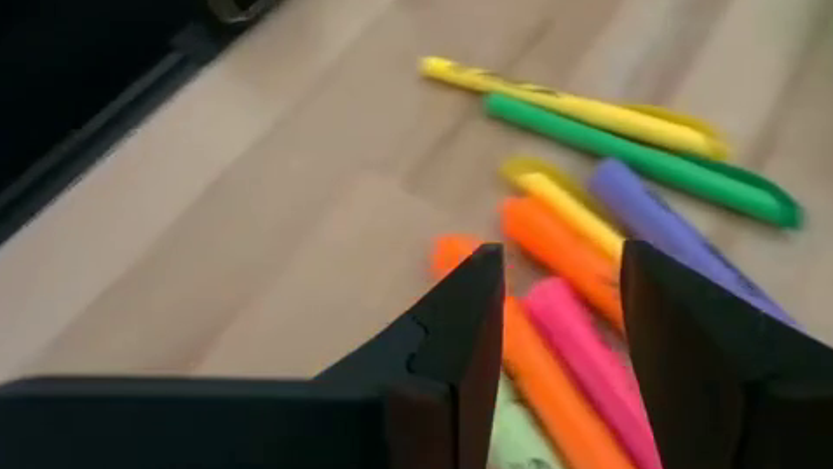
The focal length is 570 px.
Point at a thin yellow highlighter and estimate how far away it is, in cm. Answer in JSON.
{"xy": [645, 122], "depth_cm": 23.2}
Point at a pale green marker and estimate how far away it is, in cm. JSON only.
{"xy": [521, 452], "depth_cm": 18.0}
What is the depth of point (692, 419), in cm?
7.4
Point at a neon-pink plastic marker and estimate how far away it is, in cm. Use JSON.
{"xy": [602, 375], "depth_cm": 18.8}
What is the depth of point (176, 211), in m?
0.224
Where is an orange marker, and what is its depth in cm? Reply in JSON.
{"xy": [537, 227], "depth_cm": 21.0}
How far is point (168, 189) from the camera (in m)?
0.229
